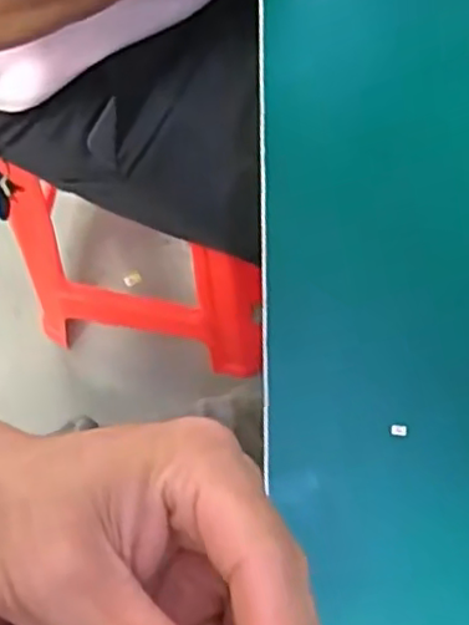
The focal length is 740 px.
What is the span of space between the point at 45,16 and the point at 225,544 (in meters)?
0.348

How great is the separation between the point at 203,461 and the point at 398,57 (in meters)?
0.346

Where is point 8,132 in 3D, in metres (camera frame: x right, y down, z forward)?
(-0.192, -0.147, 0.674)

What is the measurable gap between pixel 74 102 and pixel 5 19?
0.673 ft

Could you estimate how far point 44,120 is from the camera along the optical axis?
65.3 cm

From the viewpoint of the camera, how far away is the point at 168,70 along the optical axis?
607 millimetres

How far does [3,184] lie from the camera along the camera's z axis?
723 millimetres

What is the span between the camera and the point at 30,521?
197 mm

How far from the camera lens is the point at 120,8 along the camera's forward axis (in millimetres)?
568

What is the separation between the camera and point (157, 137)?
0.620m

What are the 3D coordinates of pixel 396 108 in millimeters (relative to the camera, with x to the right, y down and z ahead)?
(97, -118, 461)

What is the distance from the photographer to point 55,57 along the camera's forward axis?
575mm

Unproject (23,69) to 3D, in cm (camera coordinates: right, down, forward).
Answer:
(-15.2, -17.1, 58.0)

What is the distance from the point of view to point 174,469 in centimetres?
19.5

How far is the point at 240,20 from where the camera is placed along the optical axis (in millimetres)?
593
